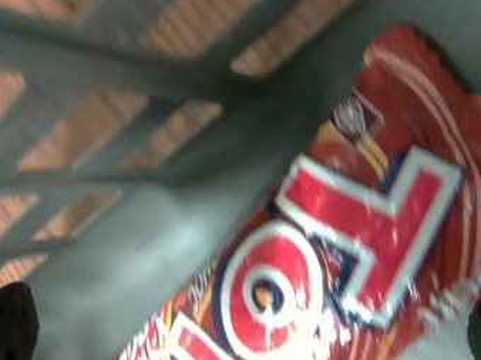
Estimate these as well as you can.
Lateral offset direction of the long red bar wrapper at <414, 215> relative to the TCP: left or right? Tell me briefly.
Right!

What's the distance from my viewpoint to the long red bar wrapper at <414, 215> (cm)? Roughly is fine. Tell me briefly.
8 cm from the camera.

